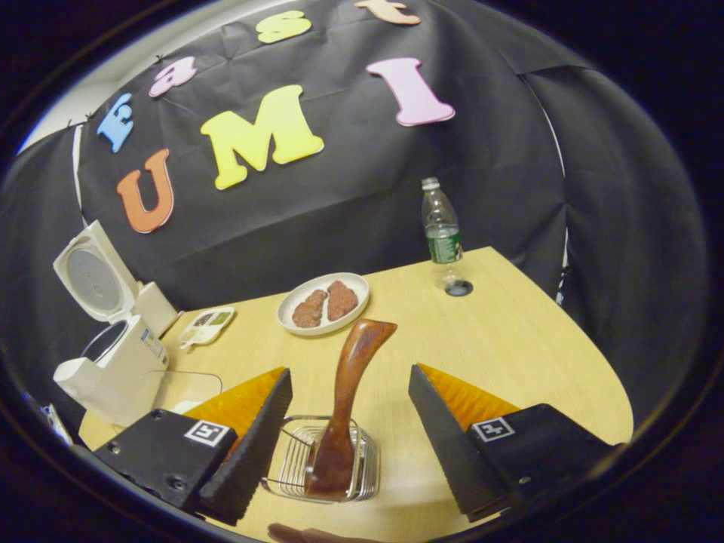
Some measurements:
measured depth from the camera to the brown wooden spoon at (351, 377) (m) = 0.154
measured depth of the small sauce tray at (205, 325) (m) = 0.545
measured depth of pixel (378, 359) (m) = 0.343
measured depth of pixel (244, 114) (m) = 0.538
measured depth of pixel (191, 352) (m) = 0.457
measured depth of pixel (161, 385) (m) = 0.349
